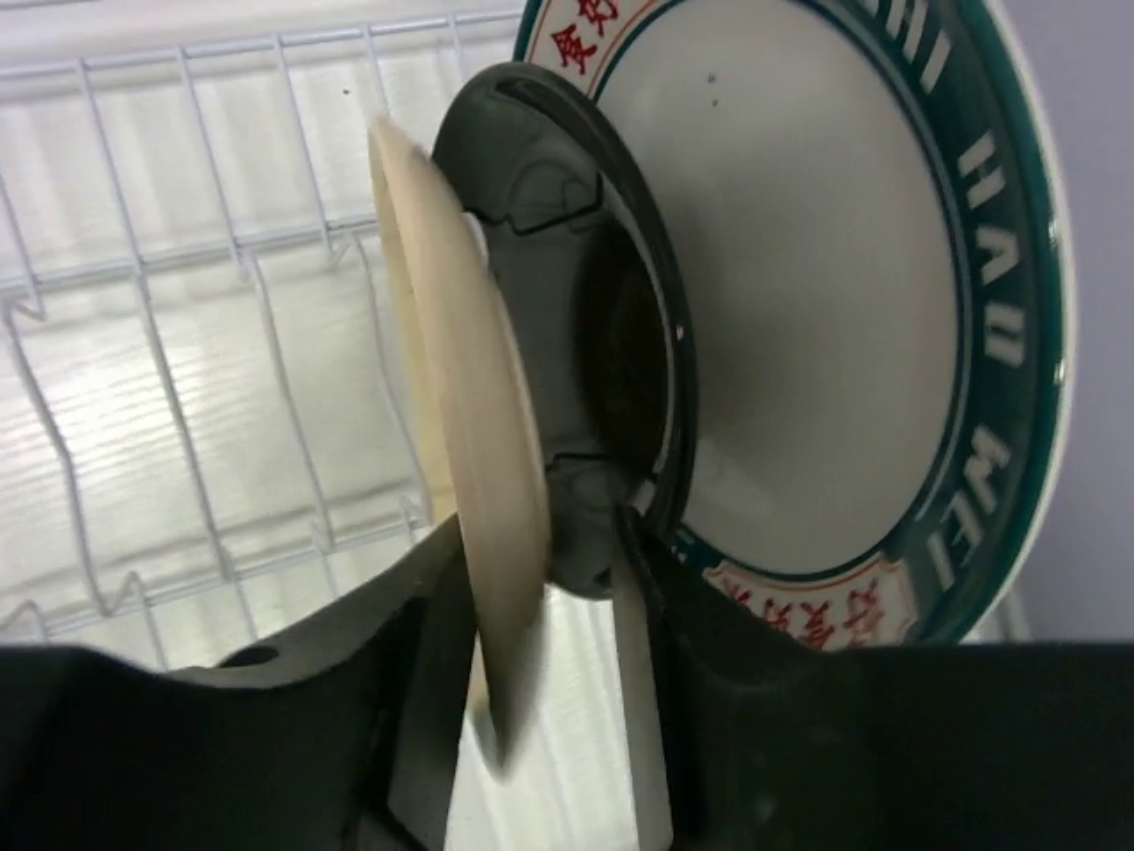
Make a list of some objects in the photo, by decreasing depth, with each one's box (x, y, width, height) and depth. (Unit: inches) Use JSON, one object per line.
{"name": "white wire dish rack", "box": [0, 11, 634, 840], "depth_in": 10.0}
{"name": "white green-rimmed plate", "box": [516, 0, 560, 649], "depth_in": 5.3}

